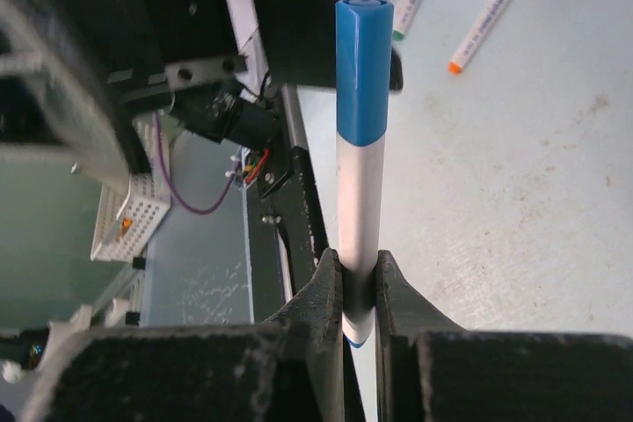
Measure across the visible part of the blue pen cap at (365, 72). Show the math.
Real size ≈ 1.2 cm
Endpoints: (337, 72), (389, 72)
Size in pixels = 389 - 337 = 52 px
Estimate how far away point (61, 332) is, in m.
0.868
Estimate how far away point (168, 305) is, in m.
0.653
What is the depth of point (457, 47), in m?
0.355
